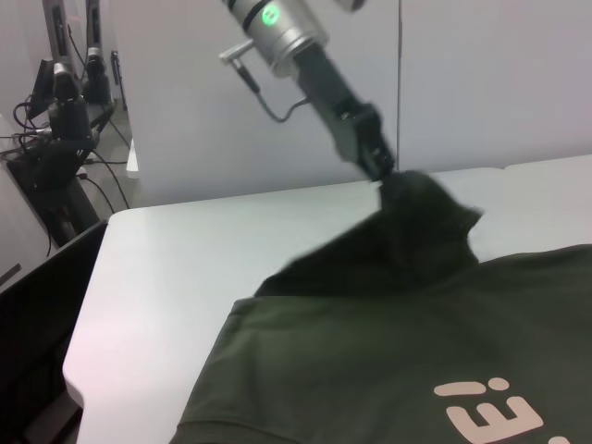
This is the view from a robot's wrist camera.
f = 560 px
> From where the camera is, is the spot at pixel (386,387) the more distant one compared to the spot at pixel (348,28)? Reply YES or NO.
NO
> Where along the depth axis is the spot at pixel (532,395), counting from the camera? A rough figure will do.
~0.39 metres
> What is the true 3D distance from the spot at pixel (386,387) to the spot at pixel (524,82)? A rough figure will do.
~0.62 metres
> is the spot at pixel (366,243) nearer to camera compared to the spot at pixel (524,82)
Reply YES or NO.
YES
